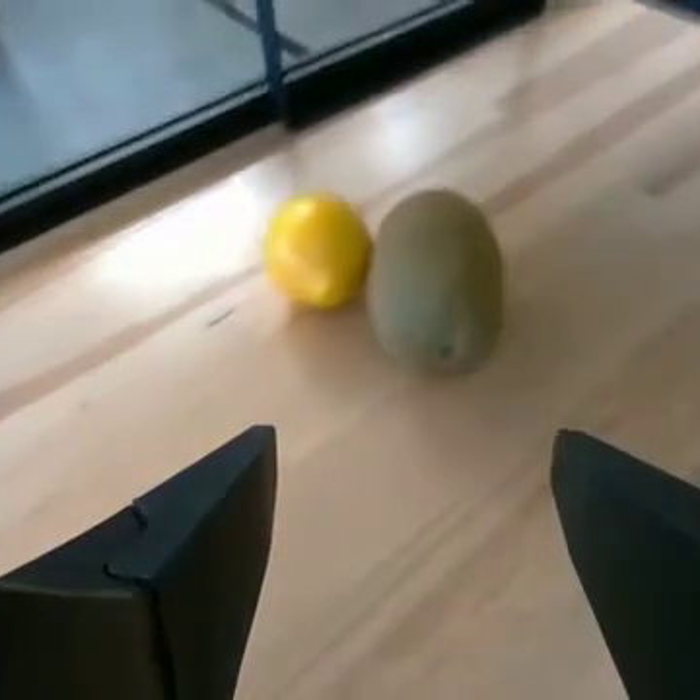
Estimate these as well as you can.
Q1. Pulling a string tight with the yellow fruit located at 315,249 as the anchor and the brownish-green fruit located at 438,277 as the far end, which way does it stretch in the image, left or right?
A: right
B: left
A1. A: right

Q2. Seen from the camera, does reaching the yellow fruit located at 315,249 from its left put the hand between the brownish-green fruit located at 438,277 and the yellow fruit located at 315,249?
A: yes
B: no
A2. B: no

